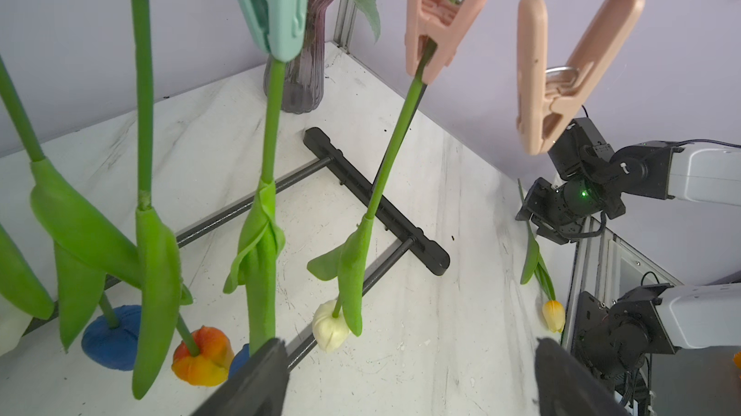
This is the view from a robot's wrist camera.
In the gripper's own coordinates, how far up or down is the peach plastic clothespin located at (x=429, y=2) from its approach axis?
Up: 9 centimetres.
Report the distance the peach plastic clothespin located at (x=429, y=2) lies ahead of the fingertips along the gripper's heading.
About 5 centimetres.
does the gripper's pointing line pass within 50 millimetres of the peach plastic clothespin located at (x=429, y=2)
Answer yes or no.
no
